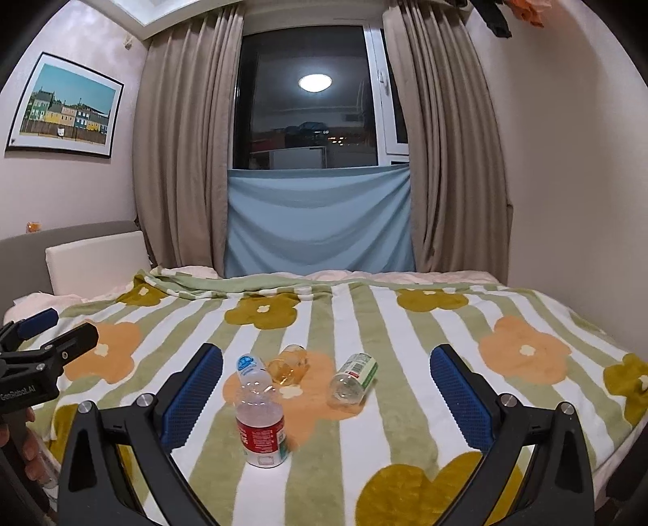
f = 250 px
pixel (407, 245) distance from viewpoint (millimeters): 1326
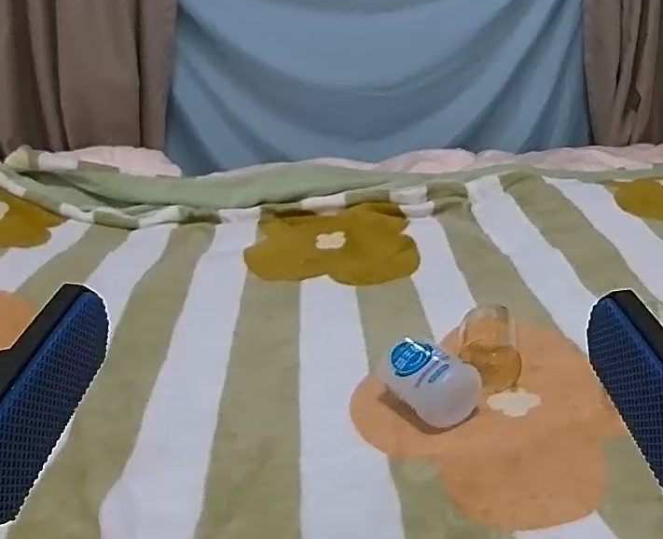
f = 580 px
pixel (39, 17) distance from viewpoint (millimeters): 968
